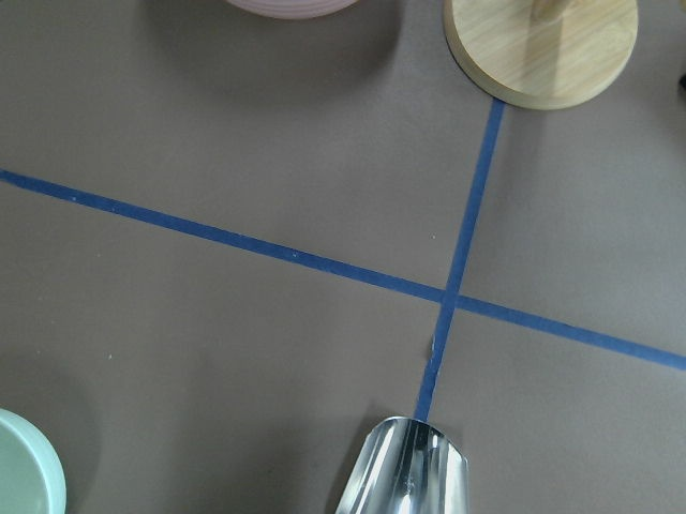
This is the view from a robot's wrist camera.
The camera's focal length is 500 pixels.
point (404, 366) camera range: 34 cm
estimated depth of point (428, 243): 36 cm
depth at point (357, 305): 35 cm
